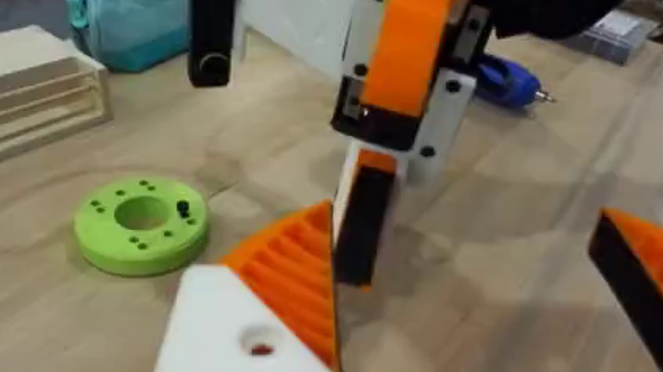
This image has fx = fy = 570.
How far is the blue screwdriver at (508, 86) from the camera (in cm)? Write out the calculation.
Actual size: about 4.7 cm
Edges: (502, 106), (516, 63)
Size in the image = sqrt((516 - 502)^2 + (106 - 63)^2) = 45 px
Depth = focal length * actual size / size in the image = 570 * 4.7 / 45 = 59.5 cm
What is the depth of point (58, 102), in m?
0.488
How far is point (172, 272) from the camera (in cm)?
38.0
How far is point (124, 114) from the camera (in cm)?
52.7
